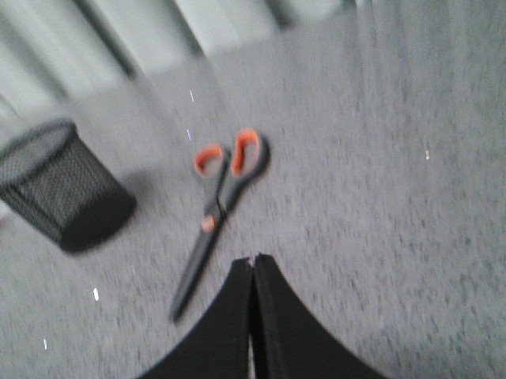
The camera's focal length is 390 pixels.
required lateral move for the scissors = Left.
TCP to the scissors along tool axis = 9.1 inches.
